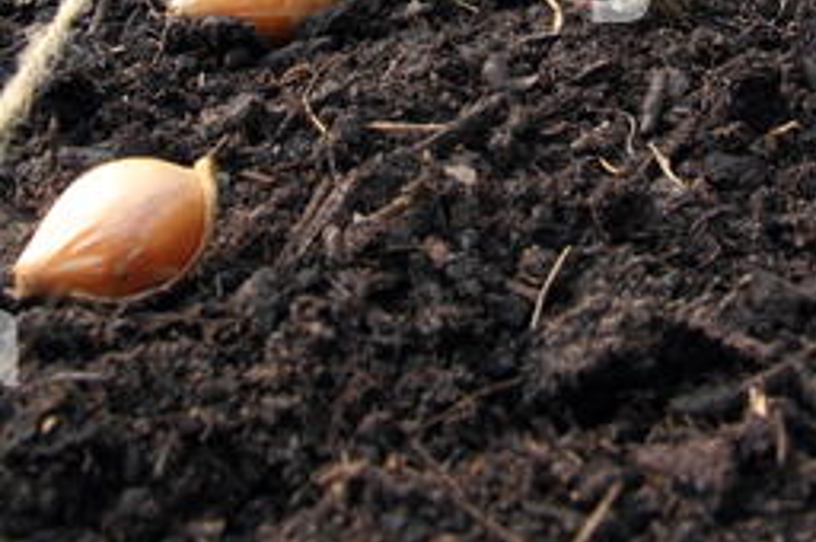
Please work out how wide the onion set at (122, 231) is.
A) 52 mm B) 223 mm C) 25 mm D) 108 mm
C
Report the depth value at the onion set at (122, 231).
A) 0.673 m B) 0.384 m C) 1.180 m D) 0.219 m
B
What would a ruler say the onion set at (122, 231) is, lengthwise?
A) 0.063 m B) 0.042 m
B
